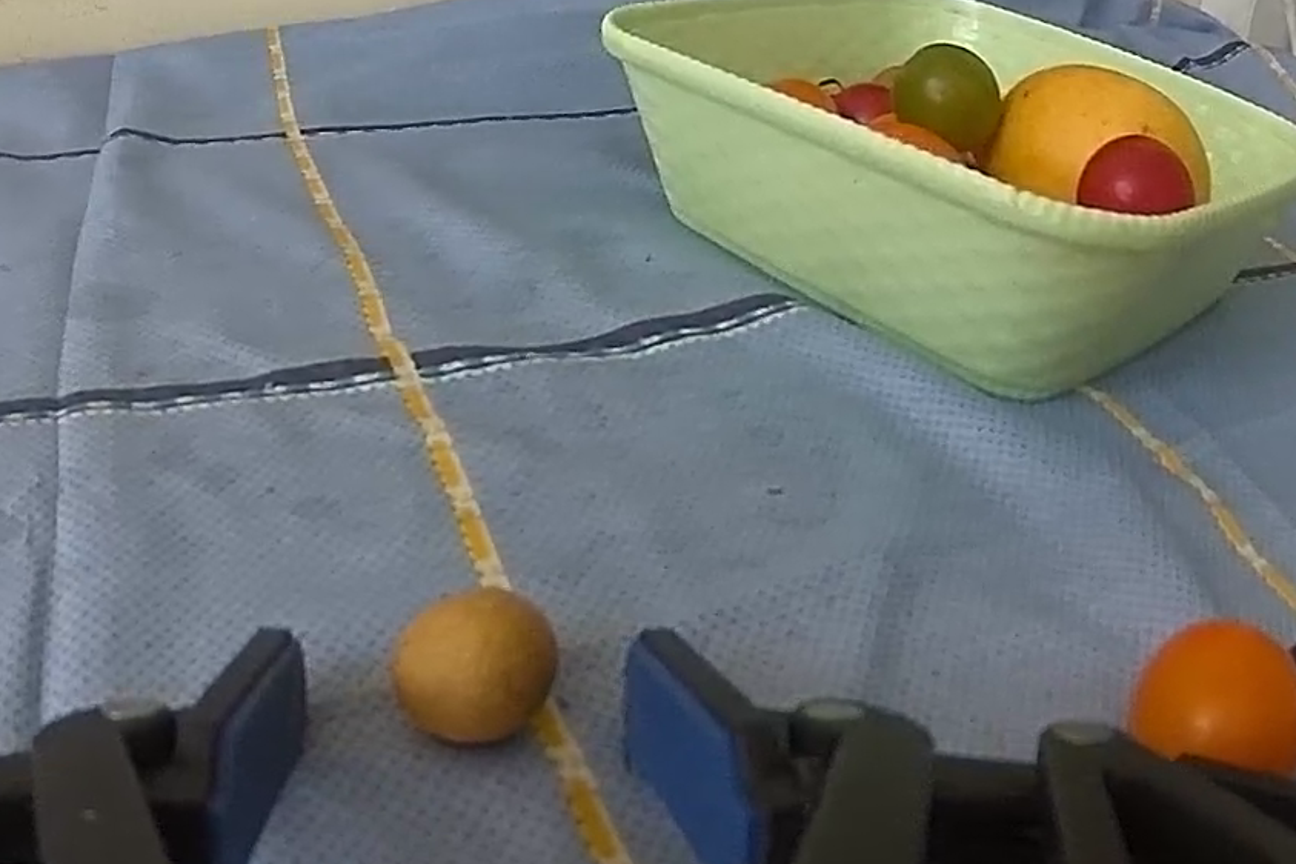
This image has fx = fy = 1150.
Q1. With fake shallow focus locked on the nearest part of the scene, which of the green tomato at pixel (944, 86) or the small brown fruit at pixel (474, 663) would look softer? Answer in JSON.
A1. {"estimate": "the green tomato"}

Q2. Which way would a fan aimed from the orange fruit at pixel (1218, 691) at the small brown fruit at pixel (474, 663) push the air, right or left as seen by the camera? Answer in JSON.
A2. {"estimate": "left"}

Q3. Making a collage where they overlap and the real depth order is kept, which of the green tomato at pixel (944, 86) or the orange fruit at pixel (1218, 691) goes in front? Answer in JSON.
A3. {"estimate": "the orange fruit"}

Q4. Is the green basket at pixel (1030, 295) farther from the right or left edge of the photo? Answer in JSON.
A4. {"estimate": "left"}

